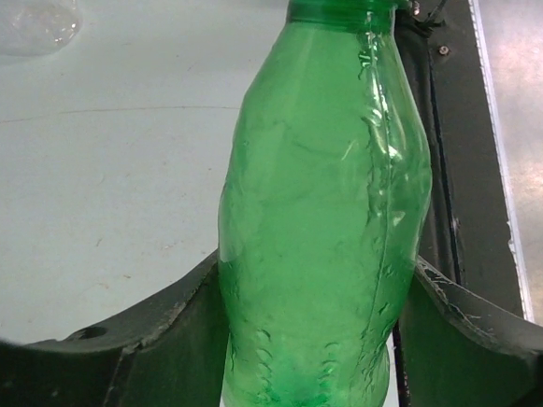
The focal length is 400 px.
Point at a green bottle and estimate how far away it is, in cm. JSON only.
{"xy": [326, 195], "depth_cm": 8.9}
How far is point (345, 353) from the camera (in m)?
0.107
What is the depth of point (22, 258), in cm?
31.6
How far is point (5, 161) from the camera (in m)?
0.331
